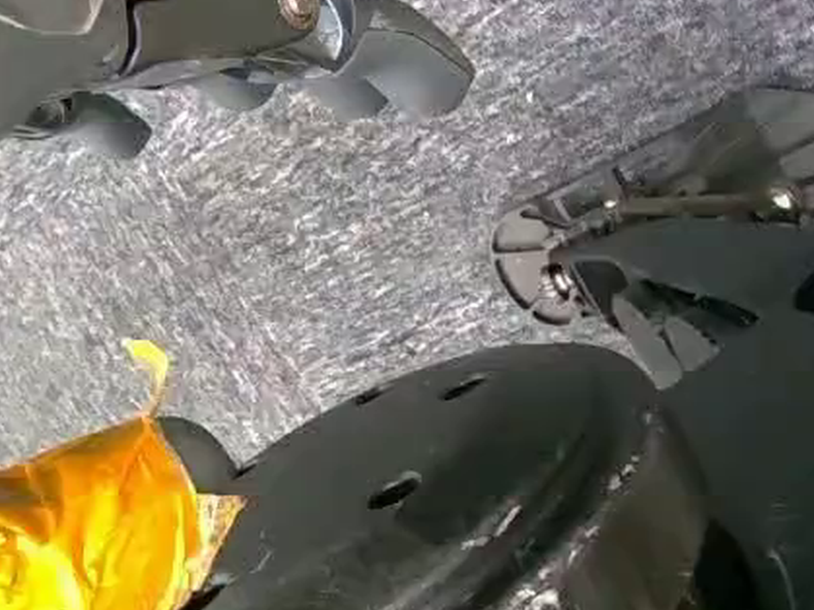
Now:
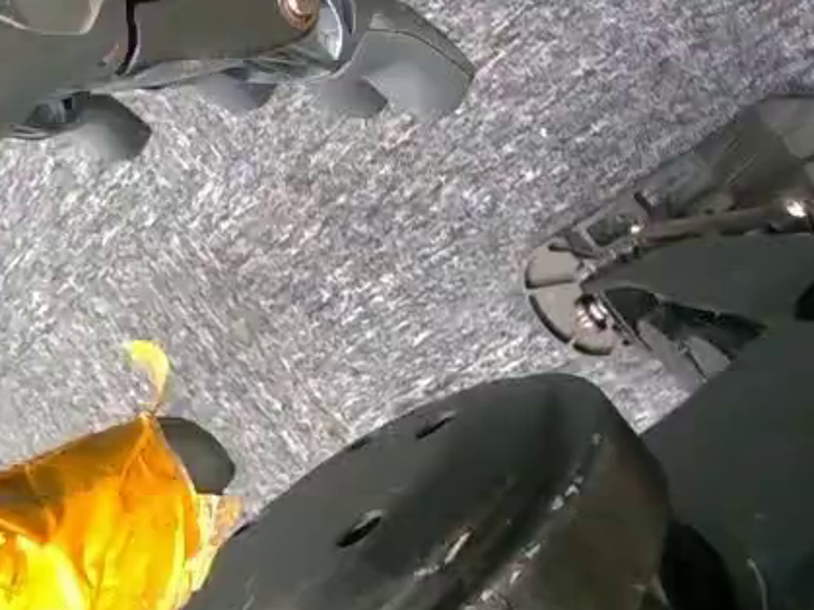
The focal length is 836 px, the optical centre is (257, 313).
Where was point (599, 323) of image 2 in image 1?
[562, 293]
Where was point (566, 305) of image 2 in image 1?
[531, 273]
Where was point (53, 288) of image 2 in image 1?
[11, 205]
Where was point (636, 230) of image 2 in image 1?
[610, 204]
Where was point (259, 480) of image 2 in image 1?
[205, 418]
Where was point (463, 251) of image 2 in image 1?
[434, 208]
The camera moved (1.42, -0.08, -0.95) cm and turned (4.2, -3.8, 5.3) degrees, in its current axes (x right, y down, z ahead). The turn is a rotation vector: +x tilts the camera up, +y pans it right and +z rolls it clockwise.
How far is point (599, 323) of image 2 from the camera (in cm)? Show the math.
Same point in image 1: (562, 293)
Lens distortion: small
Without the rotation = (562, 293) rotated by (-4.2, 3.8, -5.3) degrees = (626, 323)
Parallax in x = 626 - 599 = 27 px
Pixels from centre = 626 - 257 = 369 px
Depth = (focal length * move right - pixels from centre * move ahead) / parallax = (836 * 1.42 - 369 * (-0.95)) / 27 = (1187.12 - (-350.55)) / 27 = 1537.67 / 27 = 57.0 cm
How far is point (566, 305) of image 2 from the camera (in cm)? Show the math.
Same point in image 1: (531, 273)
Lens distortion: small
Without the rotation = (531, 273) rotated by (-4.2, 3.8, -5.3) degrees = (591, 306)
Parallax in x = 591 - 566 = 25 px
Pixels from centre = 591 - 257 = 334 px
Depth = (focal length * move right - pixels from centre * move ahead) / parallax = (836 * 1.42 - 334 * (-0.95)) / 25 = (1187.12 - (-317.3)) / 25 = 1504.42 / 25 = 60.2 cm
